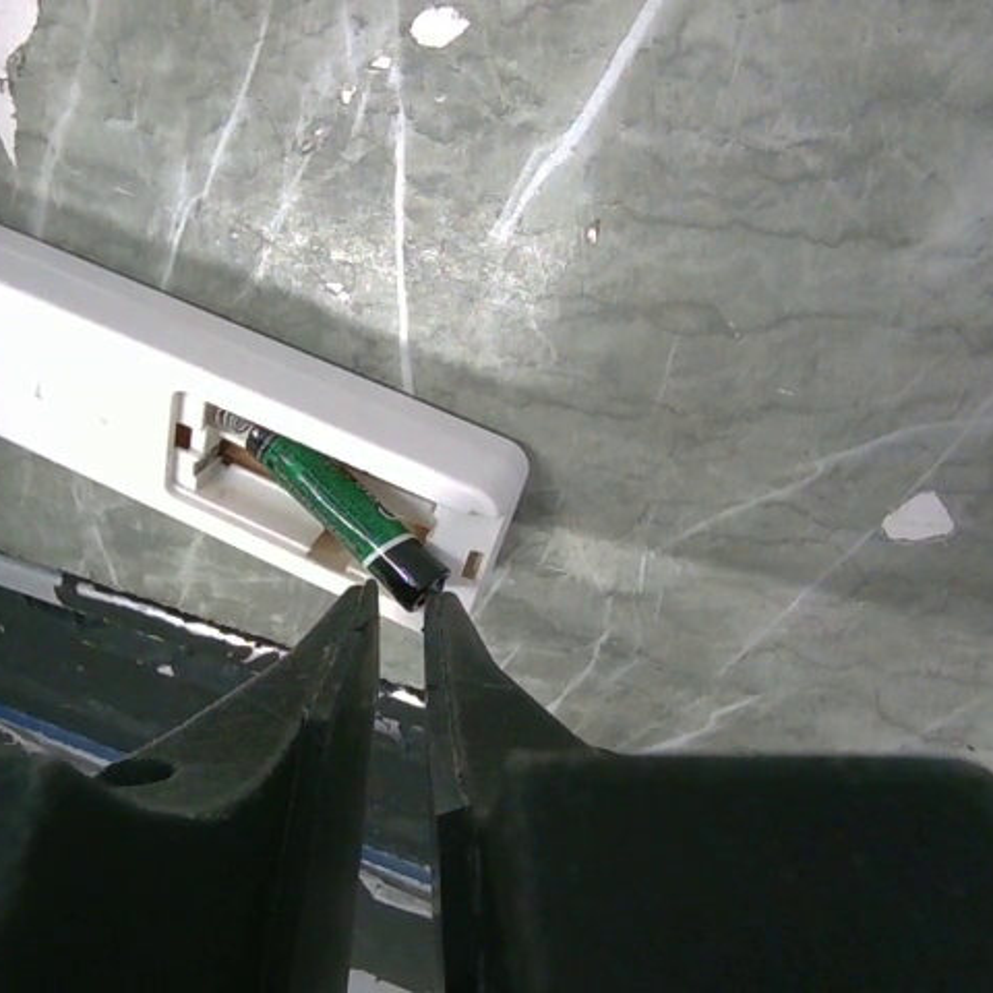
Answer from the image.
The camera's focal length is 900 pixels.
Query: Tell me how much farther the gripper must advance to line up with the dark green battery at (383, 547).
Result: Approximately 0.8 cm
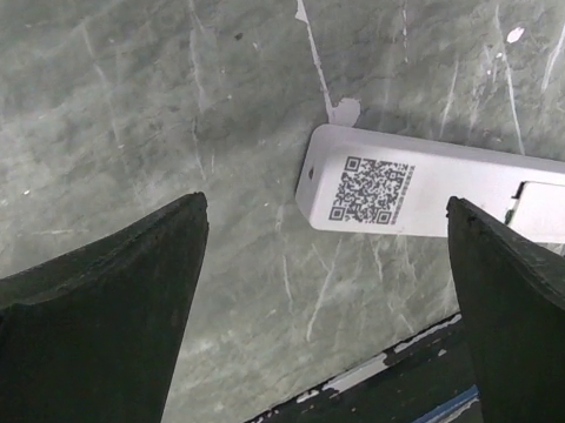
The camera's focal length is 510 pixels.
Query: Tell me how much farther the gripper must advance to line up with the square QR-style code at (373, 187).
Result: Approximately 2.5 cm
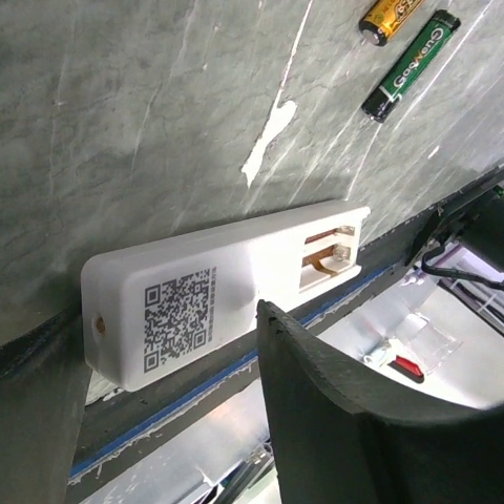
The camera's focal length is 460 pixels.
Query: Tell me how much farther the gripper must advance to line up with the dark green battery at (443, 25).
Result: Approximately 8.9 cm
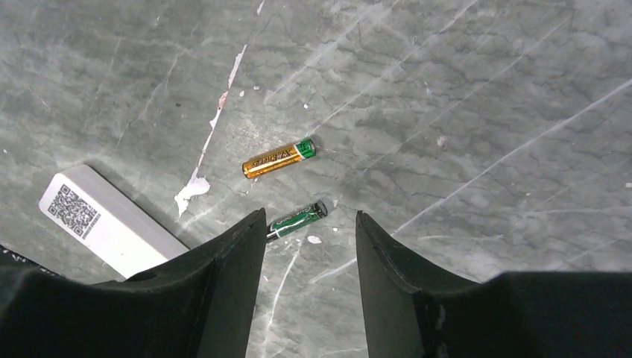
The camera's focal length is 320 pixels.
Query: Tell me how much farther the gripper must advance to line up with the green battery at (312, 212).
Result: Approximately 2.4 cm
